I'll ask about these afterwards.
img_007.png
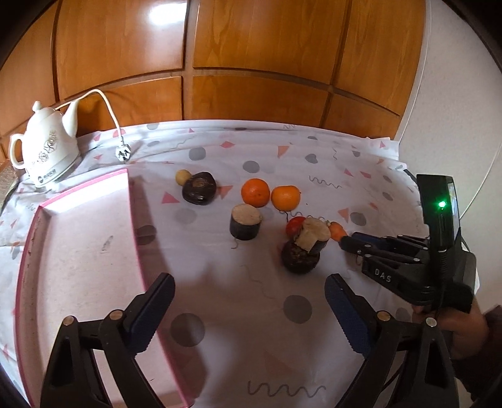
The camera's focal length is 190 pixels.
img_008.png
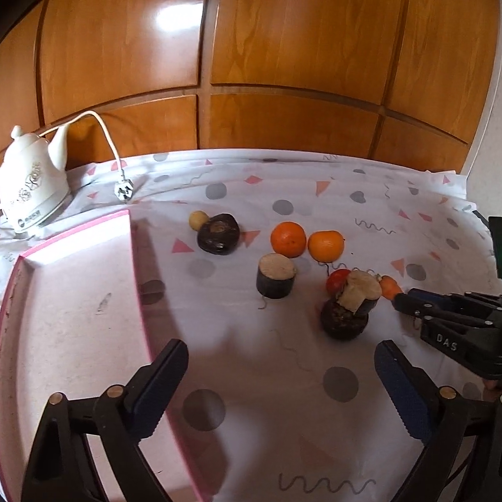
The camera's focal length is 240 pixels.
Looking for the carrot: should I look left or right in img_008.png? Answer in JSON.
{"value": "right"}
